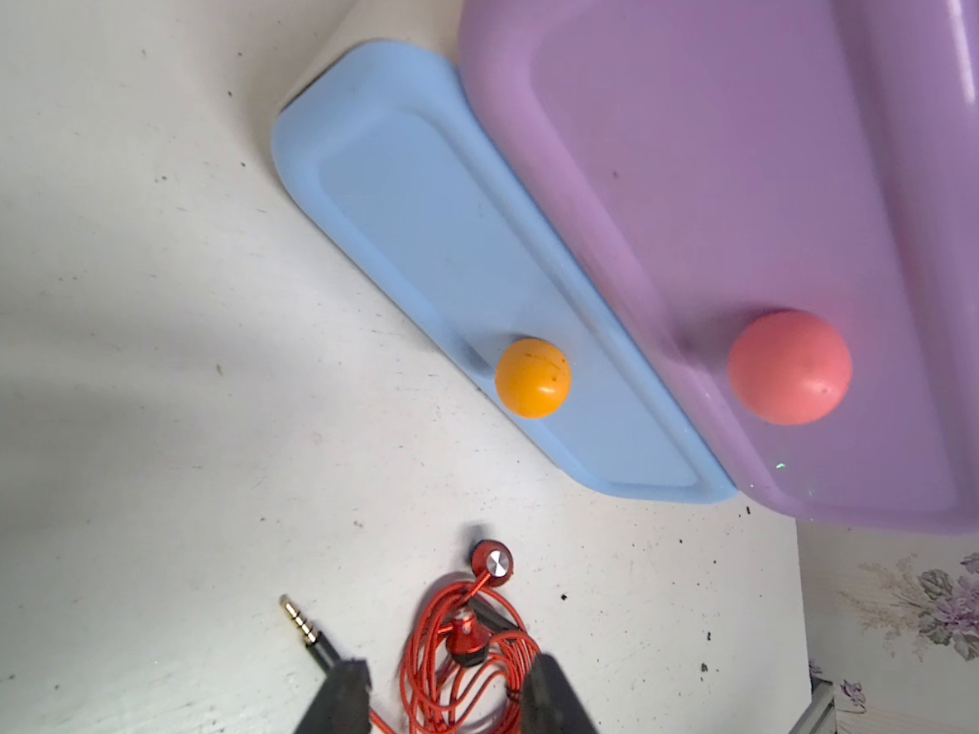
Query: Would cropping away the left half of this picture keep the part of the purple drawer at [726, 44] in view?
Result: yes
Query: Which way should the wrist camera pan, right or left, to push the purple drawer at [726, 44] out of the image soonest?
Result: left
